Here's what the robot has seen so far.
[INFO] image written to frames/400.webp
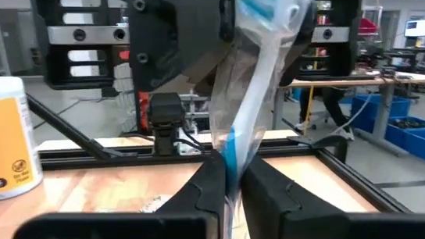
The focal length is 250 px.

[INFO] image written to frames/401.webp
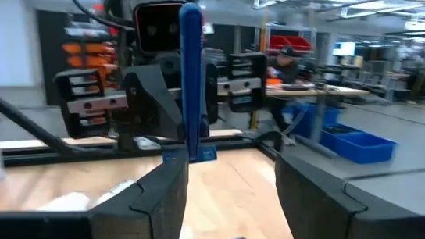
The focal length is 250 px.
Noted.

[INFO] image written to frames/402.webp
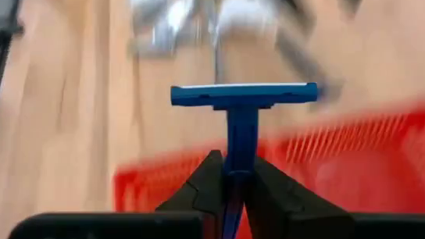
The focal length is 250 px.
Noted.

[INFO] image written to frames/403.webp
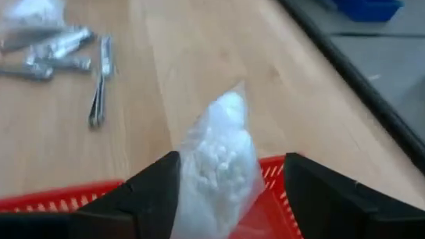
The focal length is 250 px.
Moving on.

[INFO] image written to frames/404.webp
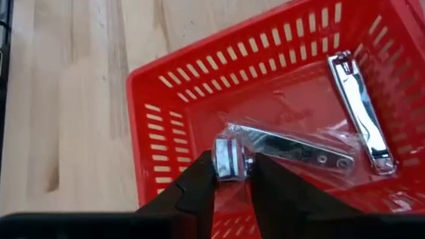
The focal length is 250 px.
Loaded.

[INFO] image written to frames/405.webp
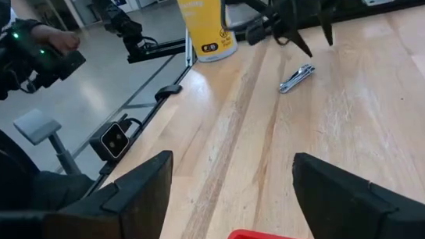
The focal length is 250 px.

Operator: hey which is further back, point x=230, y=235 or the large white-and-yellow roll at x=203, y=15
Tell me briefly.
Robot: The farther one is the large white-and-yellow roll at x=203, y=15.
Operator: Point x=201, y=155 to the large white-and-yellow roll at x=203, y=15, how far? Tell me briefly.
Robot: My estimate is 34.1 cm.
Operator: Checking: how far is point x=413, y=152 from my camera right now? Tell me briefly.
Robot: 25.3 cm or so.
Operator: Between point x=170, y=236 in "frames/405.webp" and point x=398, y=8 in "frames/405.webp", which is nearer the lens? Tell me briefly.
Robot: Point x=170, y=236 in "frames/405.webp" is nearer the lens.
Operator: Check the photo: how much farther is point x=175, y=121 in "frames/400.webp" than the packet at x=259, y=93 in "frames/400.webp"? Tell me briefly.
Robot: It's 48.5 cm farther away.
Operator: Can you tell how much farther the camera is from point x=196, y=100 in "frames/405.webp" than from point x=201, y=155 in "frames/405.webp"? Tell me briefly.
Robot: That's about 13.4 cm.
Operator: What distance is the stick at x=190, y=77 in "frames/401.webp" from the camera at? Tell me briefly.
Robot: Its depth is about 12.1 cm.
